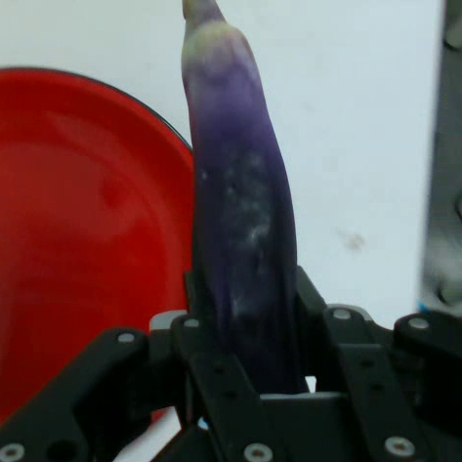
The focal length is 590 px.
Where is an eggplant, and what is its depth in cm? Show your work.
Pixel: (244, 229)
Endpoints: (195, 199), (289, 193)
Size in pixels = √((289 - 195)² + (199 - 193)²) = 94 px
Actual size ≈ 2.6 cm
Distance = focal length × actual size / size in pixels = 590 × 2.6 / 94 = 16.3 cm
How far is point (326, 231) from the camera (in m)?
0.378
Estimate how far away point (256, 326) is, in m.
0.157
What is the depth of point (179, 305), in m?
0.353
